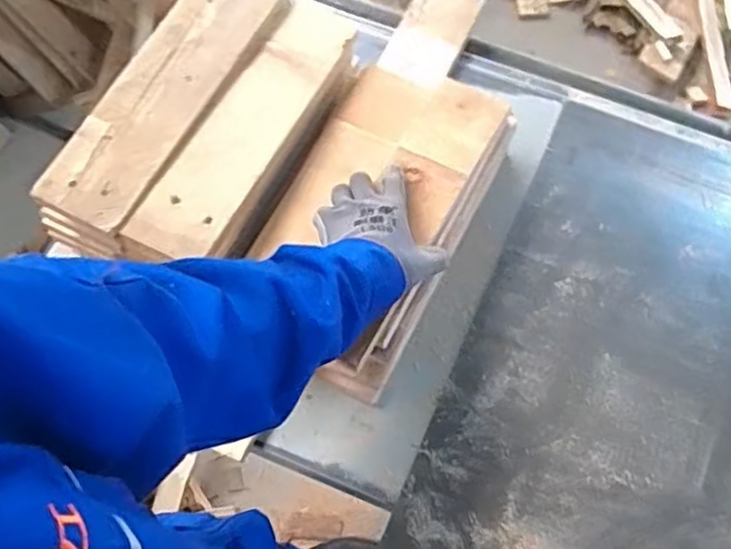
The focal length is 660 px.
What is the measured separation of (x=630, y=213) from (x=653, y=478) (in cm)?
32.9

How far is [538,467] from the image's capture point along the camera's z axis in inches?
26.55

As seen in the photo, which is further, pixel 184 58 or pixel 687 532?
pixel 184 58

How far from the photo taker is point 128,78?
73.0 cm

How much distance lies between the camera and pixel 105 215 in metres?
0.671

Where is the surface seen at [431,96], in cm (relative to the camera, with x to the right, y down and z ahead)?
(7.8, -19.9, 77.4)

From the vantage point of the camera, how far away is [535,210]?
0.816 meters

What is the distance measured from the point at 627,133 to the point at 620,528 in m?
0.508

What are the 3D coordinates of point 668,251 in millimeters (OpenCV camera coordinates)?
(371, -28, 781)

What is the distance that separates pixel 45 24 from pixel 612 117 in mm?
1520

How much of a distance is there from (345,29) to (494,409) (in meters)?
0.467

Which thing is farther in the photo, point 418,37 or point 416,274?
point 418,37

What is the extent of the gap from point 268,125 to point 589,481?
0.512 m

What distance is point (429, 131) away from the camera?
0.759 metres

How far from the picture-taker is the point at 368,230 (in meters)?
0.641

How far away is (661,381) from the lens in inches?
27.95

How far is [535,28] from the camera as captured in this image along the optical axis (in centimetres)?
201.7

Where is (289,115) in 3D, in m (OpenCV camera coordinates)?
(-0.079, -0.169, 0.748)

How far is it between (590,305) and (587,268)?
0.048m

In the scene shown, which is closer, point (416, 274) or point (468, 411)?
point (416, 274)

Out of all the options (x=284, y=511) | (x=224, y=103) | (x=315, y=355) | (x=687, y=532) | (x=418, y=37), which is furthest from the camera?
(x=284, y=511)

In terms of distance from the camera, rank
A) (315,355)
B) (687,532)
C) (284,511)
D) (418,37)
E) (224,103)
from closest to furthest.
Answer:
(315,355) < (687,532) < (224,103) < (418,37) < (284,511)

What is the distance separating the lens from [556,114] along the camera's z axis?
2.904ft
